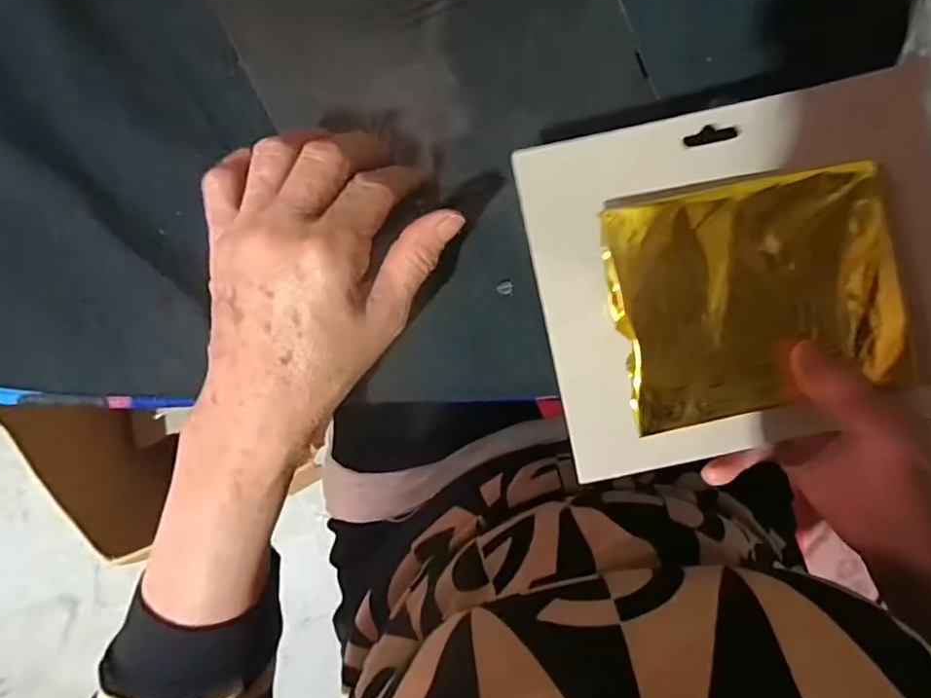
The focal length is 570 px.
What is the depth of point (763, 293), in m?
0.26
